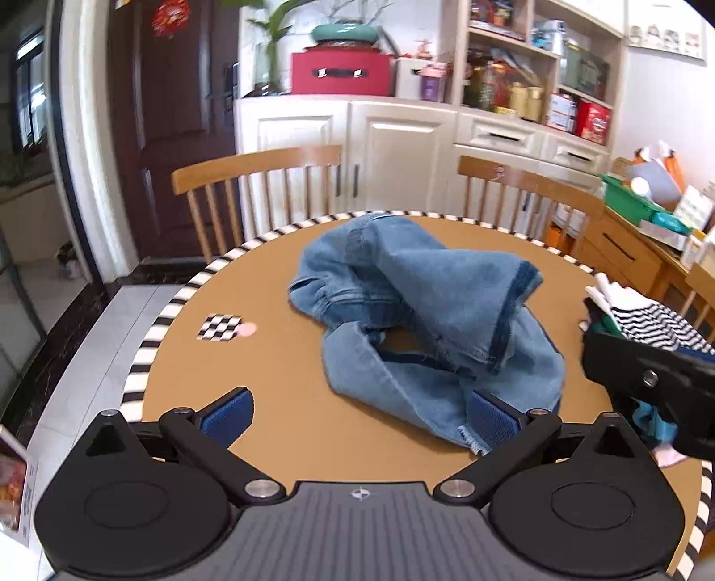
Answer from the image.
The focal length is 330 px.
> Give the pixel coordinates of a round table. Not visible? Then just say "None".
(277, 402)
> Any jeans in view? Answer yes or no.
Yes.
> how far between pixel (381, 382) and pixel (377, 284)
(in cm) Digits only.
13.3
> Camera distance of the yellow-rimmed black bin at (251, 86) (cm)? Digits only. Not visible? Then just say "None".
None
